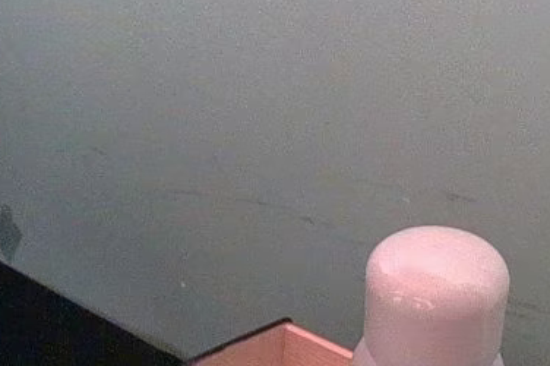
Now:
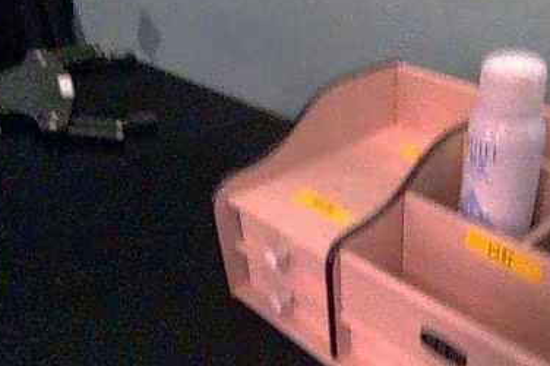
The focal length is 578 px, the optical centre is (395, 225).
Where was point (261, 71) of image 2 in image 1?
[132, 289]
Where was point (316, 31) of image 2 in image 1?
[198, 253]
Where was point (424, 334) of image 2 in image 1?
out of view
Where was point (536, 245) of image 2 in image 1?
out of view
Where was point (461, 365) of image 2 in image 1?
out of view
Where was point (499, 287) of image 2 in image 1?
out of view
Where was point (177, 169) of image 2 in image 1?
out of view
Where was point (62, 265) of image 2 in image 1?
out of view
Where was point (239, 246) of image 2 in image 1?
out of view
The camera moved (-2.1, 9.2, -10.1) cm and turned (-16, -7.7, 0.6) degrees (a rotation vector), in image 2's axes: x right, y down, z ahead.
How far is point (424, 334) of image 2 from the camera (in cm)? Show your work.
Same point in image 1: out of view, so can't triangulate
Depth ≈ 30.6 cm
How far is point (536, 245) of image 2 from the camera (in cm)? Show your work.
Same point in image 1: out of view, so can't triangulate
Depth ≈ 33.0 cm
